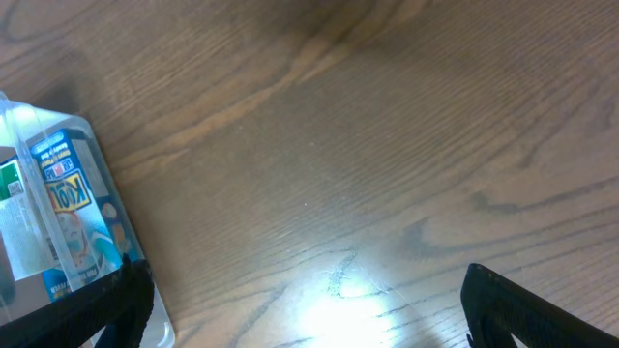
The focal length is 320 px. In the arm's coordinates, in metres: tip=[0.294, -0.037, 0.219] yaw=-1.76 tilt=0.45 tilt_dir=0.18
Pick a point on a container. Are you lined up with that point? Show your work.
Container: at (68, 235)
Where the gripper would land: (346, 205)
Error right in the image ≈ -0.299 m
Error up in the image ≈ -0.038 m
Image right, in the arm's axes = (cos(yaw), sin(yaw)) = (cos(-1.76), sin(-1.76)) = (-0.188, -0.982)
Image up, in the arm's axes = (-sin(yaw), cos(yaw)) = (0.982, -0.188)
Move = error right × image right + error up × image up = -0.299 × (-0.188, -0.982) + (-0.038) × (0.982, -0.188) = (0.019, 0.301) m
Target = tip + move = (0.294, -0.037) + (0.019, 0.301) = (0.313, 0.264) m
Distance to move = √(0.019² + 0.301²) = 0.302 m
Lined up (within 0.02 m)? 0.302 ≥ 0.02, so no
